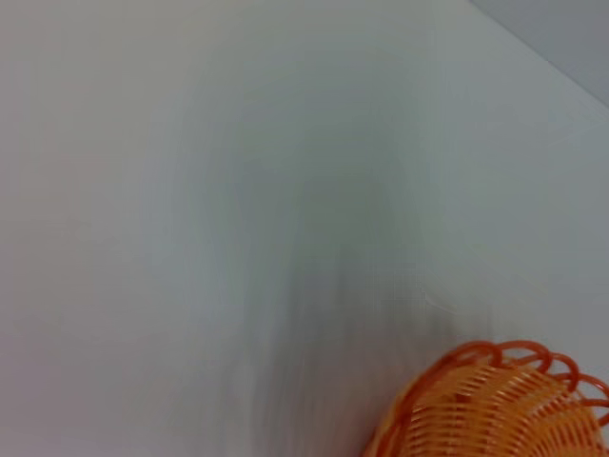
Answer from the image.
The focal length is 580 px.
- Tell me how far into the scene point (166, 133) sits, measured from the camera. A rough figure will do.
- 0.21 m.
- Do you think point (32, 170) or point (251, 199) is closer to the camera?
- Point (32, 170).
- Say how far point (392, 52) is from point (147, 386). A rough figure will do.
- 0.20 m.
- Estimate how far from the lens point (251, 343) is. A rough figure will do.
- 0.21 m.
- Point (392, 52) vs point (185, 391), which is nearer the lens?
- Point (185, 391).
